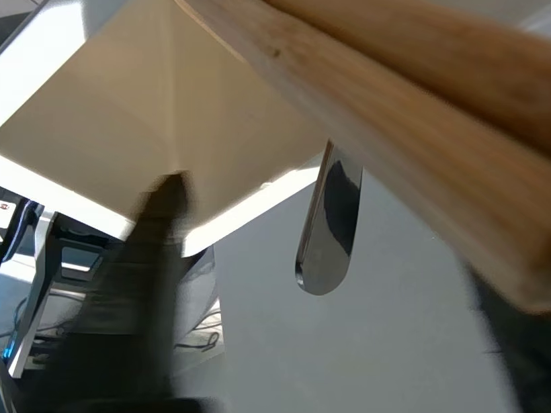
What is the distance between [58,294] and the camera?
2.258 feet

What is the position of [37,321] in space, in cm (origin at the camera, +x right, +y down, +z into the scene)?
(-37.7, 18.2, 68.9)

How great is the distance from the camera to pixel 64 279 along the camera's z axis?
0.690 metres

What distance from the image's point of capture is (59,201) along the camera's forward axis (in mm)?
121

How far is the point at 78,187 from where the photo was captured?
0.396 ft

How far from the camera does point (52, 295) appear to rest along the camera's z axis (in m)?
0.685

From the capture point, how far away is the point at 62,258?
0.688m

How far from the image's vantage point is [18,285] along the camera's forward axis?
110.4 cm

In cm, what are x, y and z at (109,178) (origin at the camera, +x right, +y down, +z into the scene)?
(-4.9, -0.8, 12.8)

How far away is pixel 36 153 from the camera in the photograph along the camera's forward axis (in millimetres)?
115

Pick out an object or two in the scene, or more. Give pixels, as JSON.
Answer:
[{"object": "cutlery box", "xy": [119, 123]}, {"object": "spoon", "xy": [330, 230]}, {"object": "close-up chopsticks", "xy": [422, 129]}]
